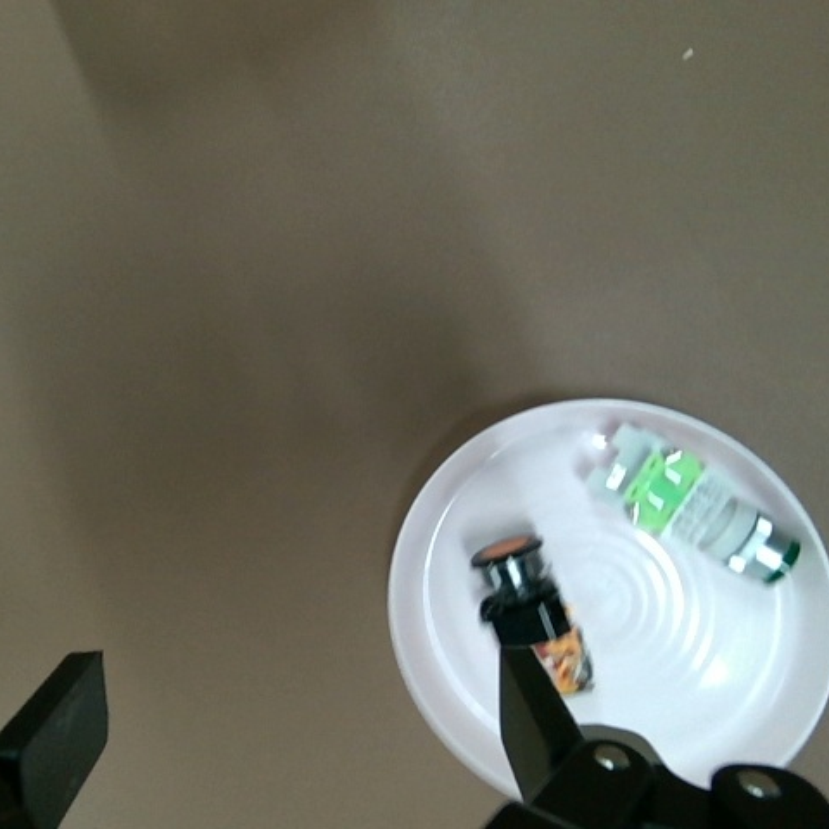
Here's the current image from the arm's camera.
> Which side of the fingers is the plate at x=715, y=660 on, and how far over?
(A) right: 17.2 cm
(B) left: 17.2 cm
A
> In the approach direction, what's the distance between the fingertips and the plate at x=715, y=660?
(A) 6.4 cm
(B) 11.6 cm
B
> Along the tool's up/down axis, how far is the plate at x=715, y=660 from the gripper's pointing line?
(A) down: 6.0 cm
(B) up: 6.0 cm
A
